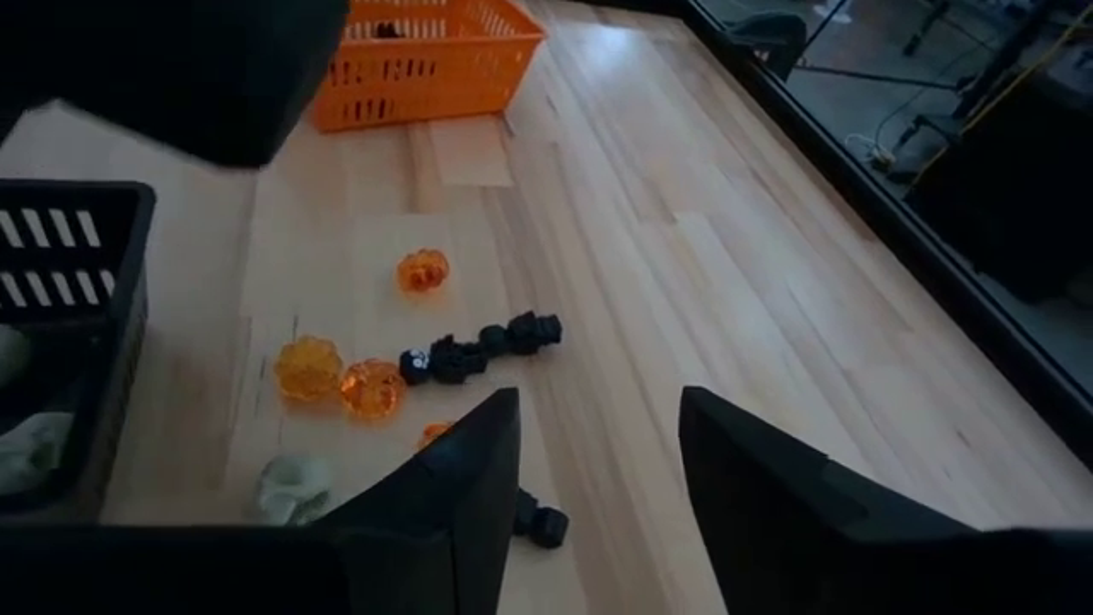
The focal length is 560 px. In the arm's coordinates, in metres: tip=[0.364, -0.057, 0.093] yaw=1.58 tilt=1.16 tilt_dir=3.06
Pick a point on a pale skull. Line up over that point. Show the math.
Pale skull: pixel (294, 487)
Spot straight below the gripper: (516, 584)
Error right in the image: about -0.071 m
Error up in the image: about 0.016 m
Image right, in the arm's axes = (cos(yaw), sin(yaw)) = (cos(1.58), sin(1.58)) = (-0.009, 1.000)
Image up, in the arm's axes = (-sin(yaw), cos(yaw)) = (-1.000, -0.009)
Move = error right * image right + error up * image up = -0.071 * (-0.009, 1.000) + 0.016 * (-1.000, -0.009) = (-0.015, -0.071) m
New position = tip + move = (0.364, -0.057) + (-0.015, -0.071) = (0.349, -0.128) m
Distance to move = sqrt((-0.015)^2 + (-0.071)^2) = 0.073 m
Lined up already (within 0.02 m)? 0.073 >= 0.02, so no
